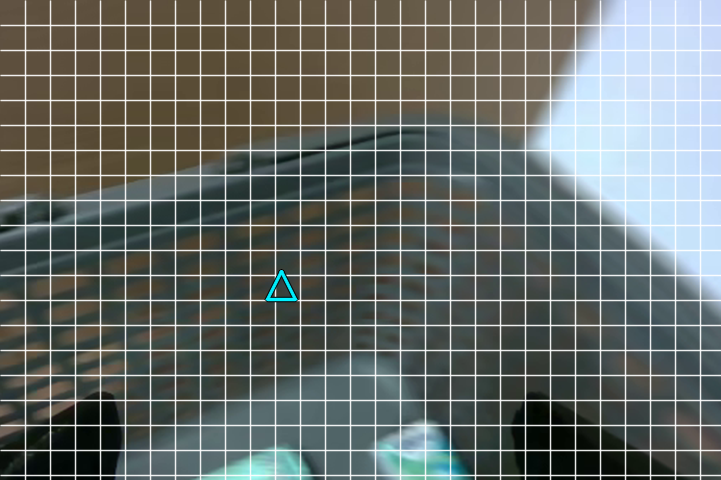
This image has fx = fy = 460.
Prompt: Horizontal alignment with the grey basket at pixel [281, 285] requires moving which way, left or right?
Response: Left

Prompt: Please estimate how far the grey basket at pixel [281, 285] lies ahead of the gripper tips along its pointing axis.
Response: Around 21.2 cm

